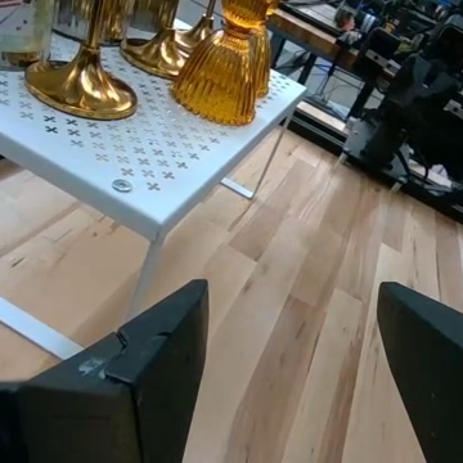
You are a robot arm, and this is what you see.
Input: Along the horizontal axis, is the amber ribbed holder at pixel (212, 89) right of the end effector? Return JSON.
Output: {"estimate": false}
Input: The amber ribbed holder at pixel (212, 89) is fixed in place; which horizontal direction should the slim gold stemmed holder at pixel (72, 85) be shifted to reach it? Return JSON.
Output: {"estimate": "right"}
